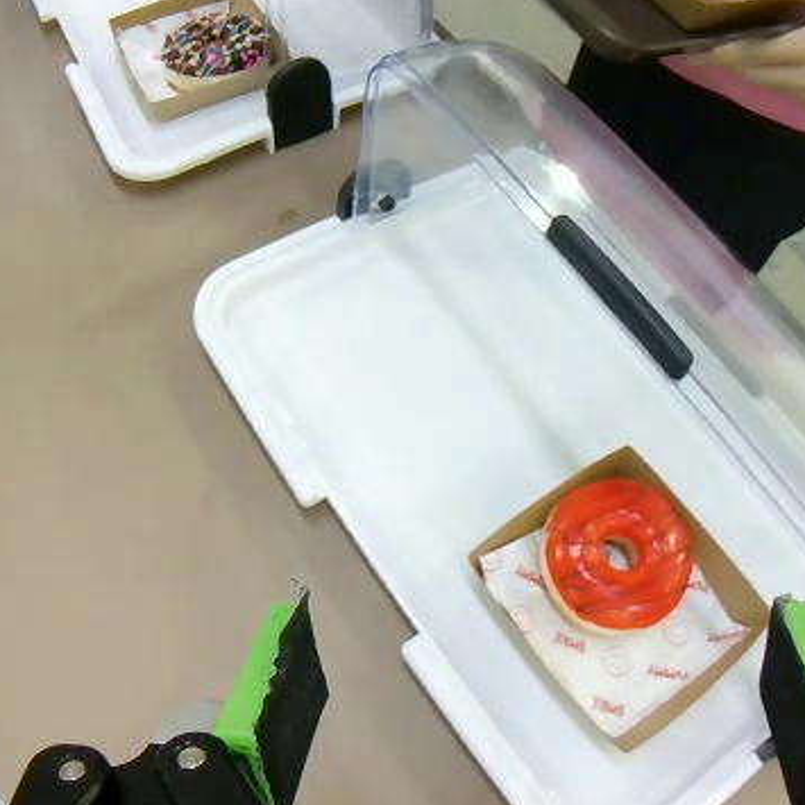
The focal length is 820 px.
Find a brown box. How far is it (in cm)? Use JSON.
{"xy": [738, 595], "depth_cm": 48.4}
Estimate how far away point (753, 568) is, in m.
0.518
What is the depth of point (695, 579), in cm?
49.6
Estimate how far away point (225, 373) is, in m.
0.492
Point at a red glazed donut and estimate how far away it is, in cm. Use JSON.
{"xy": [626, 515], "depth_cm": 47.9}
